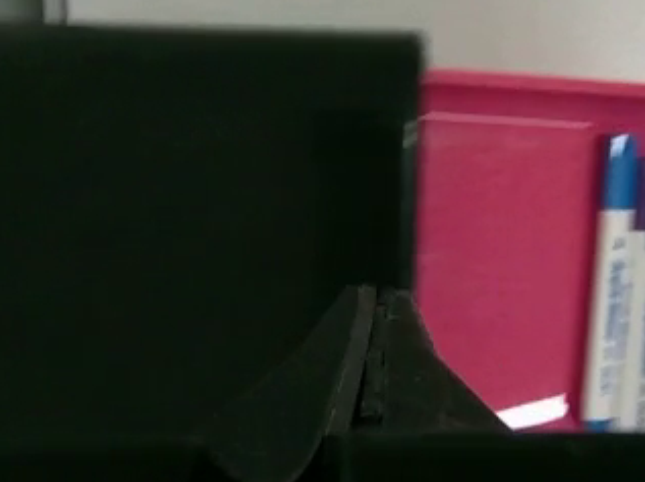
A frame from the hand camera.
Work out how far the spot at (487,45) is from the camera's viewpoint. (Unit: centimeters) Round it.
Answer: Approx. 42 centimeters
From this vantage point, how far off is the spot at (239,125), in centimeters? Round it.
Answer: Approx. 26 centimeters
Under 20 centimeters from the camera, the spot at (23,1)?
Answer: No
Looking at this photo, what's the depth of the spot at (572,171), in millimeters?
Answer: Approx. 311 millimeters
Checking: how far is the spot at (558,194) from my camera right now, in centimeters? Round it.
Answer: Approx. 31 centimeters
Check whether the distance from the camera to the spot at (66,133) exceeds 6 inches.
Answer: Yes
